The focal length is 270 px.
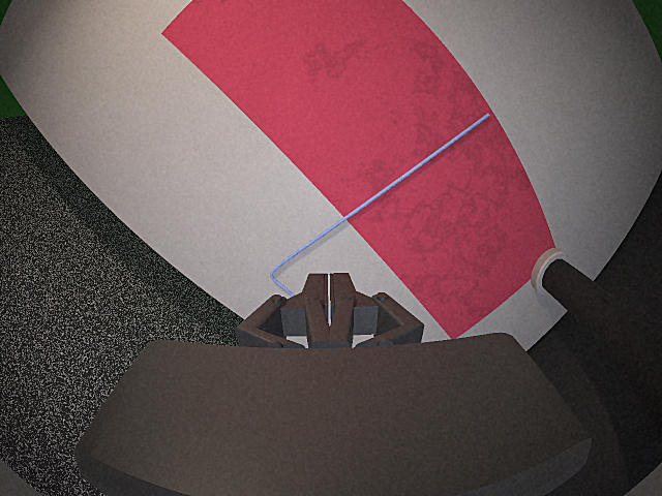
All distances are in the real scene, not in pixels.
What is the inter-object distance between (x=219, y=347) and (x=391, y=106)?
0.33m

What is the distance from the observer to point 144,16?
230 millimetres

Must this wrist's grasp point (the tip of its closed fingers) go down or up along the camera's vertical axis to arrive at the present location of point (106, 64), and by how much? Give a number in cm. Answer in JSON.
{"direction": "up", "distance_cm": 30.9}

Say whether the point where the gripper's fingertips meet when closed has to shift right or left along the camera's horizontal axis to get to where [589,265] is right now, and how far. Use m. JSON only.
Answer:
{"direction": "right", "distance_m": 0.547}

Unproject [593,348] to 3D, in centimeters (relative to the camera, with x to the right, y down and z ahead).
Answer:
(54.4, 20.9, 35.0)

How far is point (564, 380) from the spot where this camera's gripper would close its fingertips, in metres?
0.59

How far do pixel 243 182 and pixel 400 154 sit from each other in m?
0.21

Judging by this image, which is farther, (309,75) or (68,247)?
(68,247)

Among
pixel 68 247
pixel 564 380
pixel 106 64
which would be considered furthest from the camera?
pixel 68 247

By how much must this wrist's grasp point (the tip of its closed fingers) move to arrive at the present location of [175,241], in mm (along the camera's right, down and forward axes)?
(-237, -30, 227)

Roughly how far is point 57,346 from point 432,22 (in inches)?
30.79

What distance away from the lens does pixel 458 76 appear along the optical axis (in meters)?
0.28

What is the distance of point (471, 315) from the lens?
425 mm

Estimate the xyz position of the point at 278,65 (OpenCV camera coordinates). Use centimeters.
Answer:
(-6.4, -22.5, 28.1)

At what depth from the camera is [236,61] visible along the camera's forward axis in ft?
0.90

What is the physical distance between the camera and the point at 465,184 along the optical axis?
13.34 inches

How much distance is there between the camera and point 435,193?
0.34 metres

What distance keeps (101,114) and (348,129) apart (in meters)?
0.39

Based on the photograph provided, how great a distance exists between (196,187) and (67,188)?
60.3cm

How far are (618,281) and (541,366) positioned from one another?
0.883ft

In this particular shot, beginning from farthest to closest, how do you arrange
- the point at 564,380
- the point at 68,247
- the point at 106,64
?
the point at 68,247 → the point at 564,380 → the point at 106,64

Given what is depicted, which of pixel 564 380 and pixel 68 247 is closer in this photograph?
pixel 564 380

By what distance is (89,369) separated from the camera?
317 millimetres

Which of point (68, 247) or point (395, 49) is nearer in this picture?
point (395, 49)

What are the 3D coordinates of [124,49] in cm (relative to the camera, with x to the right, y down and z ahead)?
(-31.3, -30.2, 24.9)

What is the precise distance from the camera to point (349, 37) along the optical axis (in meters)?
0.27

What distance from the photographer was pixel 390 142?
320 mm
